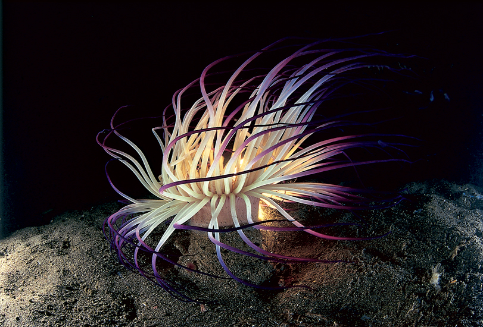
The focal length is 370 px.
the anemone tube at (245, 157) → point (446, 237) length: 156 mm.
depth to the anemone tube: 282 mm.
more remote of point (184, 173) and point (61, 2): Point (61, 2).
